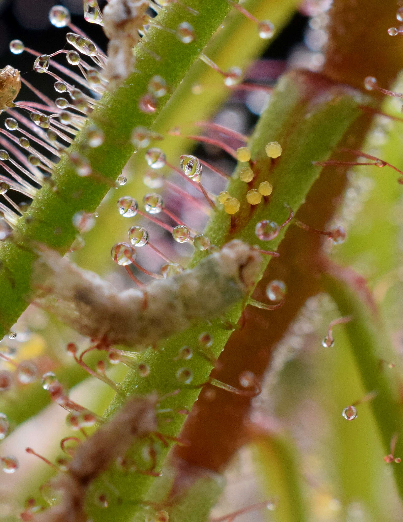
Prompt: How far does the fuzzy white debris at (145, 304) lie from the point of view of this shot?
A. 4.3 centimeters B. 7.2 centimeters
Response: A

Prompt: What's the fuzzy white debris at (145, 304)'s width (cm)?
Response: 0.3 centimeters

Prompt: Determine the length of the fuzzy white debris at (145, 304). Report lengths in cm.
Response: 1.1 centimeters

